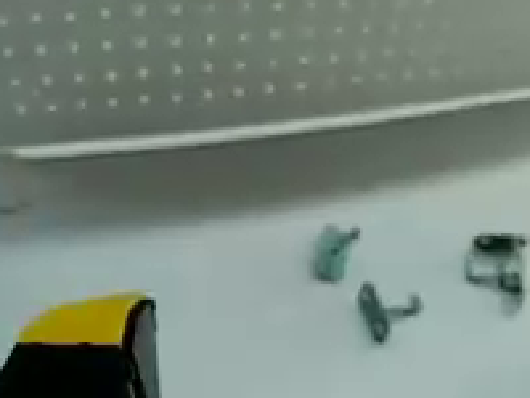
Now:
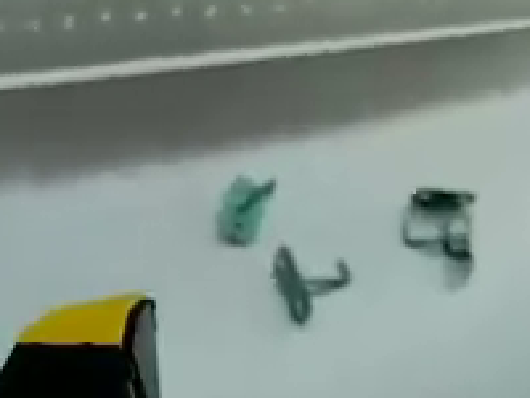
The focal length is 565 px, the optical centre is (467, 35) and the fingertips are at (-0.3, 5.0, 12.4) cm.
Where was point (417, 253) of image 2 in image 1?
[477, 288]
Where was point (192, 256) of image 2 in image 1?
[288, 290]
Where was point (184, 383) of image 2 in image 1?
[265, 396]
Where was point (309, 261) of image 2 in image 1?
[388, 294]
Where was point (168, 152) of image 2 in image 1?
[265, 205]
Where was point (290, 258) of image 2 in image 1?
[373, 292]
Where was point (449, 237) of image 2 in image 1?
[504, 274]
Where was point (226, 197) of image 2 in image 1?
[318, 243]
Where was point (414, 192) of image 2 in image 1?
[476, 237]
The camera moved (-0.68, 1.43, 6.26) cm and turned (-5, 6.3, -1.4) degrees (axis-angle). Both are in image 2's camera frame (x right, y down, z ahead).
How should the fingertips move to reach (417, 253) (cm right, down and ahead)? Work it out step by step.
Same point in image 1: (477, 288)
Lens distortion: too large to triangulate
Estimated depth ≈ 32.9 cm
Right of the camera ≈ -3.1 cm
Down from the camera ≈ 13.4 cm
From the fingertips = (right, down, depth) - fingertips = (-3.1, 13.4, 32.9) - (-0.3, 5.0, 12.4) = (-2.8, 8.4, 20.5) cm
Would closing now pinch that exact spot? no
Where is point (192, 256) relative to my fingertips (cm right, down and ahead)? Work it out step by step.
Same point in image 1: (288, 290)
Lens distortion: too large to triangulate
Estimated depth ≈ 26.7 cm
Right of the camera ≈ -15.2 cm
Down from the camera ≈ 12.1 cm
From the fingertips = (right, down, depth) - fingertips = (-15.2, 12.1, 26.7) - (-0.3, 5.0, 12.4) = (-14.9, 7.1, 14.3) cm
Would closing now pinch that exact spot? no
